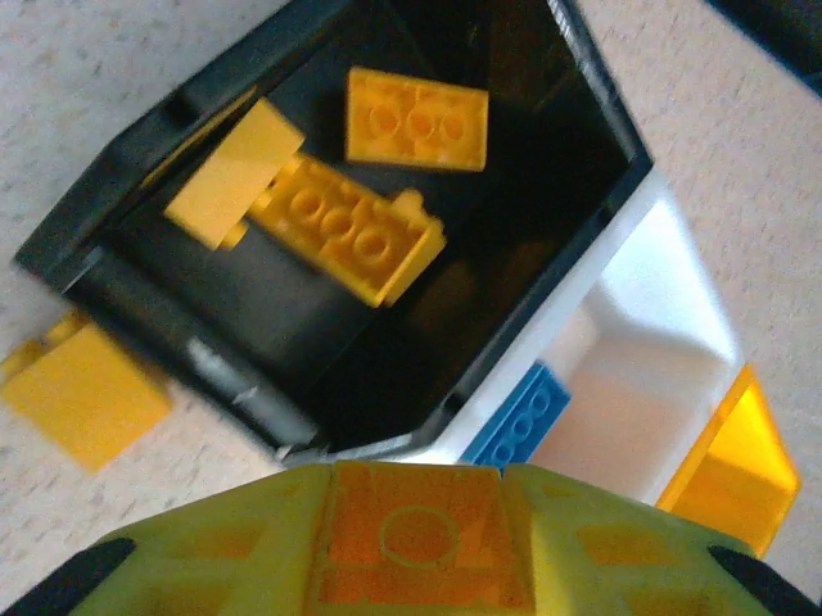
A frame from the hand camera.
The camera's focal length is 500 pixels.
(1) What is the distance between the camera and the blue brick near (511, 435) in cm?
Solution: 24.8 cm
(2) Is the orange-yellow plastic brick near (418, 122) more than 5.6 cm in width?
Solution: no
